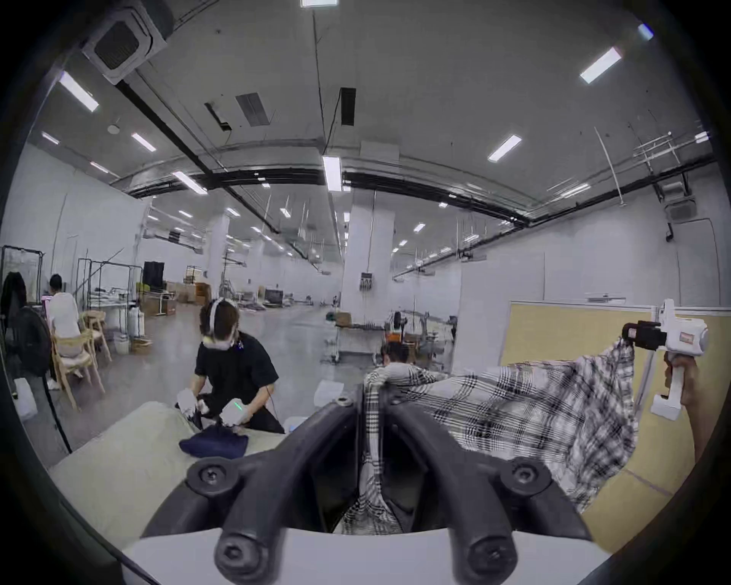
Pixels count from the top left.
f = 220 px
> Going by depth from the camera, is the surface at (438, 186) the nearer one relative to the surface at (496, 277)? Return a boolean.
false
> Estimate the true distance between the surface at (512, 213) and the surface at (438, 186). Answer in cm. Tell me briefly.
I'd say 210 cm.
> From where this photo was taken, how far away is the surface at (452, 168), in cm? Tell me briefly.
Maybe 531 cm.
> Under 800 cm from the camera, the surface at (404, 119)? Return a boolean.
true
